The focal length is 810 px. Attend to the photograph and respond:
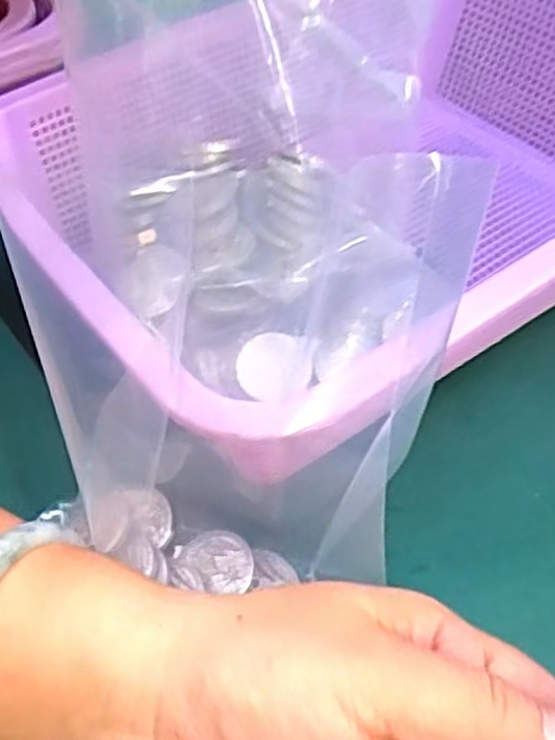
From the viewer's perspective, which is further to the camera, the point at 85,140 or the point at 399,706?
the point at 85,140

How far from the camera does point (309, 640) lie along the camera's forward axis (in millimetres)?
191

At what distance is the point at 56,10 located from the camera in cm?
38.7

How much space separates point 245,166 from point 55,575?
220mm

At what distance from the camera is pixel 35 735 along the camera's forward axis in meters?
0.209

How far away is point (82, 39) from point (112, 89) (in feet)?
0.118

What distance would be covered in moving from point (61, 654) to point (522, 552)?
0.173m

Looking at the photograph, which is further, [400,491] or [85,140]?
[85,140]

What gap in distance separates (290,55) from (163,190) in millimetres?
109

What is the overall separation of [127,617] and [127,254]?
0.596 ft

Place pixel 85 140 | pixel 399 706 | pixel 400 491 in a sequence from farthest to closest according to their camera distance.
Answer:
pixel 85 140 → pixel 400 491 → pixel 399 706

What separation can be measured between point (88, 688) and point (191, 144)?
0.245m

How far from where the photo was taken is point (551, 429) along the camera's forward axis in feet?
1.103

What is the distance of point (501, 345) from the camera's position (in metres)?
0.358

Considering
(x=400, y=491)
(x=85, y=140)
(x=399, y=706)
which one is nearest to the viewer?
(x=399, y=706)

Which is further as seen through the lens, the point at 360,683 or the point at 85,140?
the point at 85,140

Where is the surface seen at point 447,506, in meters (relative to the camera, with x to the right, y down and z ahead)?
(0.064, 0.052, 0.312)

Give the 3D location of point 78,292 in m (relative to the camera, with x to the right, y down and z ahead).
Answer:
(-0.066, -0.026, 0.264)

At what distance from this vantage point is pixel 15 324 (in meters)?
0.369

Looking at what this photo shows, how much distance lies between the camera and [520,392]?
347 millimetres

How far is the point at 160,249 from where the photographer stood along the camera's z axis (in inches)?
13.59

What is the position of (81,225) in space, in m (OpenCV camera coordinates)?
(-0.085, -0.062, 0.347)

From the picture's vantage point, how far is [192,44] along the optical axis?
389 millimetres
